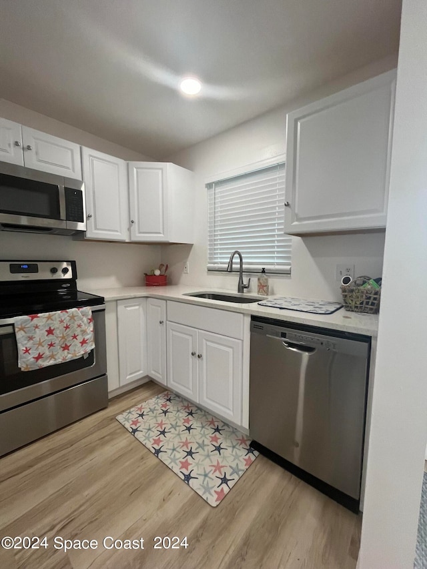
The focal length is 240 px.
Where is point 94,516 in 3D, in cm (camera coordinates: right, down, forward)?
(-56, 109, 111)

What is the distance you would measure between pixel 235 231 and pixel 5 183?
1.73 meters

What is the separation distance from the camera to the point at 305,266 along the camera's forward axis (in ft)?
5.86

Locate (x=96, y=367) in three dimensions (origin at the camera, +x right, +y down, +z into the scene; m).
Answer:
(-0.91, 0.65, 1.85)

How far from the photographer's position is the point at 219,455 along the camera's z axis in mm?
1466

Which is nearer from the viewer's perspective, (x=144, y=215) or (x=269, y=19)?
(x=269, y=19)

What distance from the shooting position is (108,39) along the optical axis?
1.29 metres

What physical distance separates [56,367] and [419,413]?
1936mm

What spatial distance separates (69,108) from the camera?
1.89 meters

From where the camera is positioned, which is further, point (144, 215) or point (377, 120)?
point (144, 215)

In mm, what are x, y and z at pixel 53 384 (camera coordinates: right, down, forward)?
(-1097, 687, 1630)

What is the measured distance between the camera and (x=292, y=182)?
4.94ft

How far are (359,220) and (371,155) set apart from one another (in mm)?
322

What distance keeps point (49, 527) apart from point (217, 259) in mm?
2077

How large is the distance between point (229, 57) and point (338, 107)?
71cm

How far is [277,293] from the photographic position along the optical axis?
1.97 metres

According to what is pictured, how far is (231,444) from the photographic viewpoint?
1561 mm

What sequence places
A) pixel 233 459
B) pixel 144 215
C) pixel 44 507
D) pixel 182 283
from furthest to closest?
pixel 182 283 → pixel 144 215 → pixel 233 459 → pixel 44 507

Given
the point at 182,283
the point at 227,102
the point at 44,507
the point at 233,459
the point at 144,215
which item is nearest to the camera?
the point at 44,507

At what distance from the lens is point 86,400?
180 centimetres

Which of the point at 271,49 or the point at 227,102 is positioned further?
the point at 227,102

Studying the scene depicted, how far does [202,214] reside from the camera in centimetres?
253

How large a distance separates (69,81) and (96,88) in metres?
0.17
